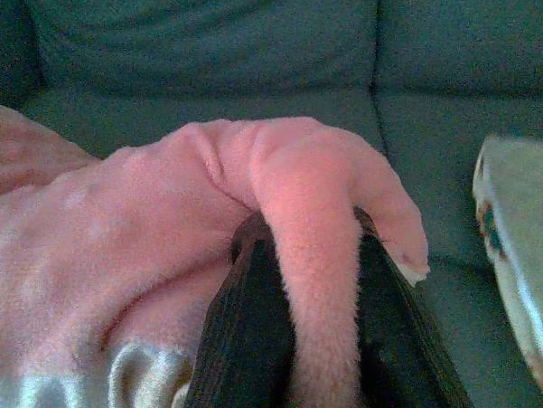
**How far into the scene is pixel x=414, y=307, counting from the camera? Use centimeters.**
approximately 6.1cm

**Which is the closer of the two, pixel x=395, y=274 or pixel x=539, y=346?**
pixel x=395, y=274

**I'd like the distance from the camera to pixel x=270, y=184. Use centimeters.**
approximately 7.9cm

